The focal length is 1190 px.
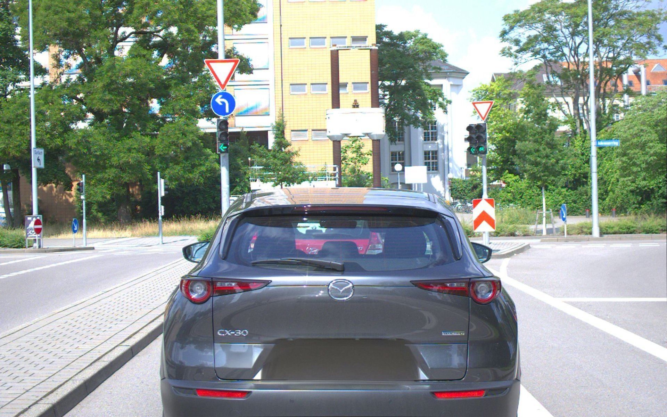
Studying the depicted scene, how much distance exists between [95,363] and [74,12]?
5701 centimetres

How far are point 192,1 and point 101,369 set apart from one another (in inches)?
2333

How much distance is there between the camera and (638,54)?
79499mm

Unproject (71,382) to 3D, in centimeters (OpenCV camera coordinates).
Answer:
(-192, 130, 880)

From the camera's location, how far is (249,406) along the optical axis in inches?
210

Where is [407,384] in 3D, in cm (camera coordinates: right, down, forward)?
(34, 80, 534)

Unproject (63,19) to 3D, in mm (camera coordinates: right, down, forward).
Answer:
(-14318, -9769, 63547)

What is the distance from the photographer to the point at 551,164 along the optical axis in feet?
174

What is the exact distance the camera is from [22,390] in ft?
27.3

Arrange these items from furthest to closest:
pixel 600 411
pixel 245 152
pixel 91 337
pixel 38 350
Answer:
1. pixel 245 152
2. pixel 91 337
3. pixel 38 350
4. pixel 600 411

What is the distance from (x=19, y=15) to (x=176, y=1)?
870cm

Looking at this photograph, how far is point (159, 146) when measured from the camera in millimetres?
65780

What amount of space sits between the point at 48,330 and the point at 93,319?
0.88 metres

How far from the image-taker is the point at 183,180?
67186 millimetres

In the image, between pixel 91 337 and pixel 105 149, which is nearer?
pixel 91 337

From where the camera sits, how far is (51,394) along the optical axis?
27.0 feet

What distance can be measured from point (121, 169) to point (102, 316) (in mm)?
52751

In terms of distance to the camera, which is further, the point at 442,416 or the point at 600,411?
the point at 600,411

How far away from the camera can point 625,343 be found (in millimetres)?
12002

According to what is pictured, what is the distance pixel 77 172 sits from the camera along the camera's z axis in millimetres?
65603

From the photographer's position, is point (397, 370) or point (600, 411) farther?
point (600, 411)

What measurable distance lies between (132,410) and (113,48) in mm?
58348

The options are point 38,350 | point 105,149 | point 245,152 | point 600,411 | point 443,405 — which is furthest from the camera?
point 245,152
